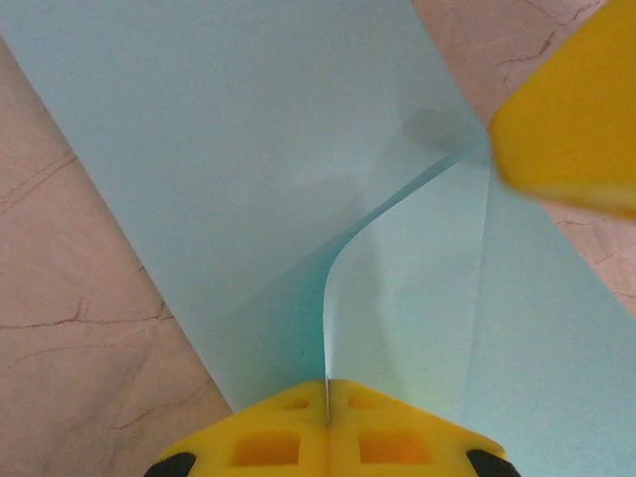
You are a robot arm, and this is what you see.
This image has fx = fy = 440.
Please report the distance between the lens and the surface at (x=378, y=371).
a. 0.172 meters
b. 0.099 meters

b

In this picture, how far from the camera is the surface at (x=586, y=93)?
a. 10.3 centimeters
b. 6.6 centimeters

b

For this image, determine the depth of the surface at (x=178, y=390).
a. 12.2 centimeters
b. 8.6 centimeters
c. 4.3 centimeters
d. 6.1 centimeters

b

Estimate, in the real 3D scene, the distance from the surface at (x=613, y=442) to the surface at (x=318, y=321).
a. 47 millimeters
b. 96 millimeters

b

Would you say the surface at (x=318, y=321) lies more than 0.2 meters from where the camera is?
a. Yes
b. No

b

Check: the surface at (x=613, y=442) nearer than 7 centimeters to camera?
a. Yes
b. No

b

